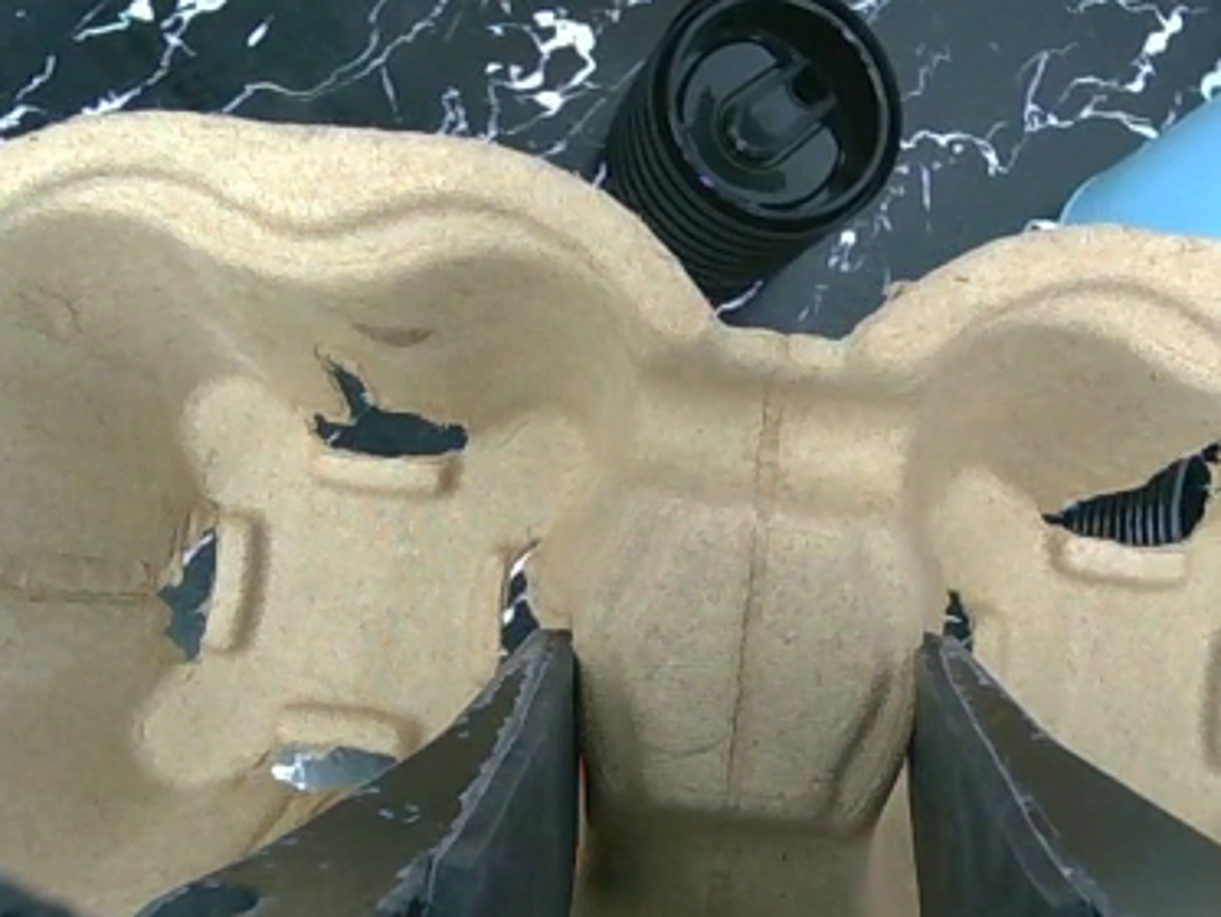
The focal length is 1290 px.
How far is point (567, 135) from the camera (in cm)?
50.0
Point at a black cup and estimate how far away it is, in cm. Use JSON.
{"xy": [754, 135], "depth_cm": 44.5}
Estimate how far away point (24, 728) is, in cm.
15.3
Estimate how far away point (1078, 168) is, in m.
0.572
